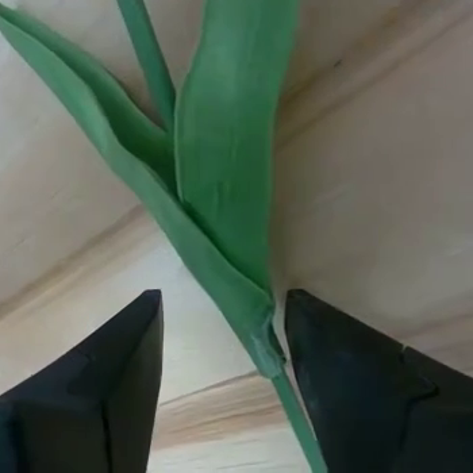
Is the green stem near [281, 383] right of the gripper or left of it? Right
